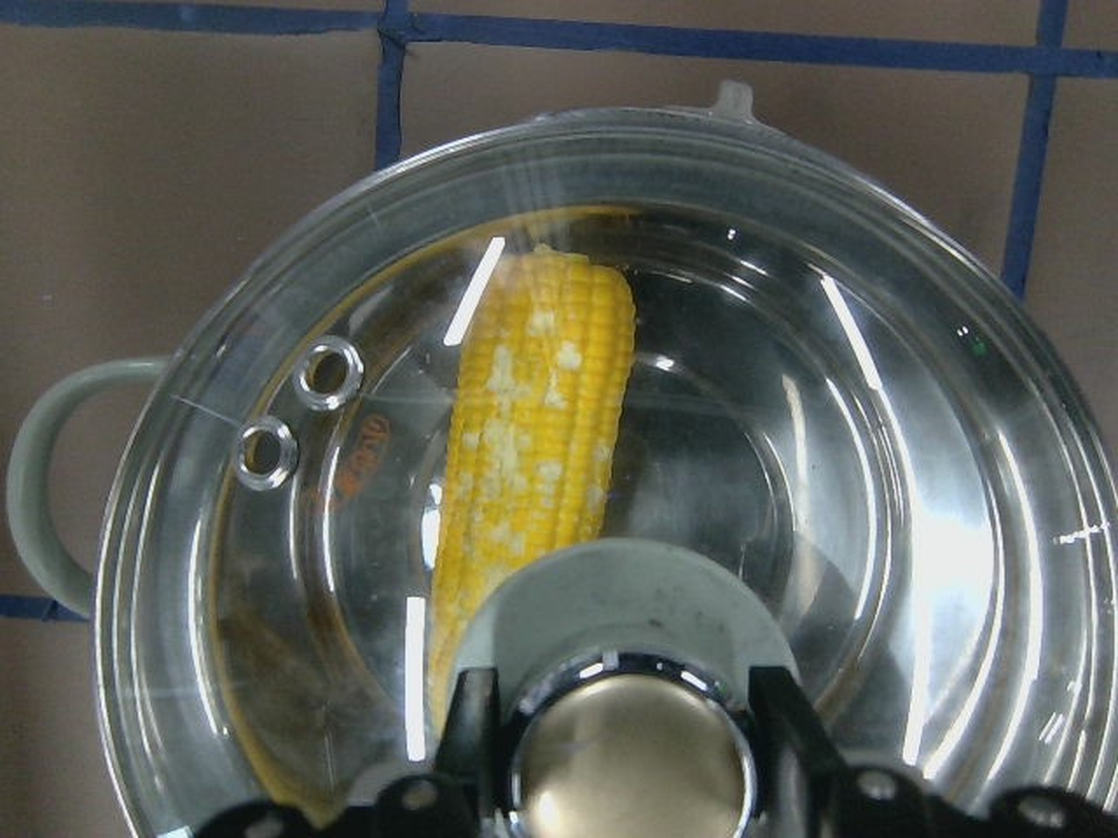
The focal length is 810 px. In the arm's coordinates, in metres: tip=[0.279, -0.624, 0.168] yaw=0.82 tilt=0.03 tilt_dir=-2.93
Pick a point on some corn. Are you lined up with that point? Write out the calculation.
Corn: pixel (549, 339)
Going straight down, the gripper lands at: (622, 711)
Gap right in the image ≈ -0.016 m
Gap up in the image ≈ 0.074 m
Image right, in the arm's axes = (cos(yaw), sin(yaw)) = (cos(0.82), sin(0.82)) = (0.682, 0.731)
Image up, in the arm's axes = (-sin(yaw), cos(yaw)) = (-0.731, 0.682)
Move = gap right × image right + gap up × image up = -0.016 × (0.682, 0.731) + 0.074 × (-0.731, 0.682) = (-0.065, 0.039) m
New position = tip + move = (0.279, -0.624) + (-0.065, 0.039) = (0.214, -0.585) m
Length of the move = √((-0.065)² + 0.039²) = 0.076 m
Lined up (within 0.02 m)? 0.076 ≥ 0.02, so no
